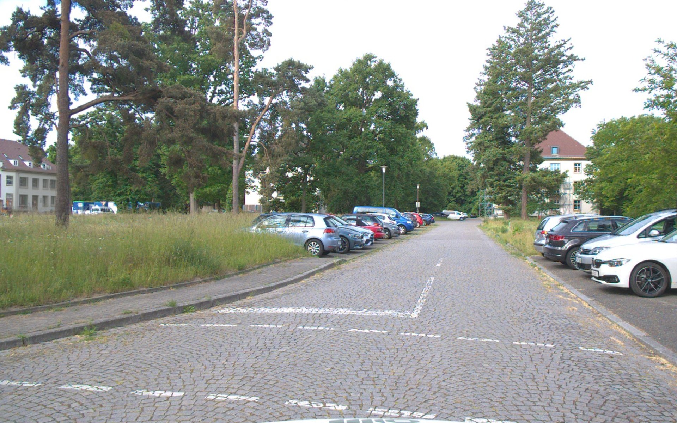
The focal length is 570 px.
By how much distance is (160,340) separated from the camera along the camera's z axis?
23.2 feet

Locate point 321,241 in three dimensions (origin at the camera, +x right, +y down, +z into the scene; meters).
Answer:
(-0.79, 1.10, 19.74)

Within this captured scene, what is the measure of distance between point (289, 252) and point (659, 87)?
43.6ft

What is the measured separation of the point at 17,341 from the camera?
22.1 feet

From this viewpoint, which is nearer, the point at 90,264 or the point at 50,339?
the point at 50,339

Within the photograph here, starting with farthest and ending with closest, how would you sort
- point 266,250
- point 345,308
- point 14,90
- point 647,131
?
point 14,90
point 647,131
point 266,250
point 345,308

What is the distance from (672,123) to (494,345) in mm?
16170

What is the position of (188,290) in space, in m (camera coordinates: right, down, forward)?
(-3.00, 1.51, 10.97)

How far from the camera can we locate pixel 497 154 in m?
79.8

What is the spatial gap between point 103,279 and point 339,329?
480 centimetres

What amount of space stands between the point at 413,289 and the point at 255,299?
10.4 ft

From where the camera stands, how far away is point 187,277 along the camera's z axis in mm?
11559

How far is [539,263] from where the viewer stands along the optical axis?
18.6m

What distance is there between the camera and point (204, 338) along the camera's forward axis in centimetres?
713

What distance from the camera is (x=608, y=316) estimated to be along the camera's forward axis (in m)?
9.33

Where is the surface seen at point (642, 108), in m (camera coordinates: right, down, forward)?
(10.84, -3.44, 20.65)

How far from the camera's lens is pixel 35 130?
66581 mm

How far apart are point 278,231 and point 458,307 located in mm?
9459

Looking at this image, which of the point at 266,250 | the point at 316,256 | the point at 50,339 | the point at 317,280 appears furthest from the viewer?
the point at 316,256

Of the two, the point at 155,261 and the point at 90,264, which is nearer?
the point at 90,264

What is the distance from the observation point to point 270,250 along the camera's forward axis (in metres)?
16.1

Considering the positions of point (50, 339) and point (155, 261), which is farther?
point (155, 261)

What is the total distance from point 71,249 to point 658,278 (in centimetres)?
1128
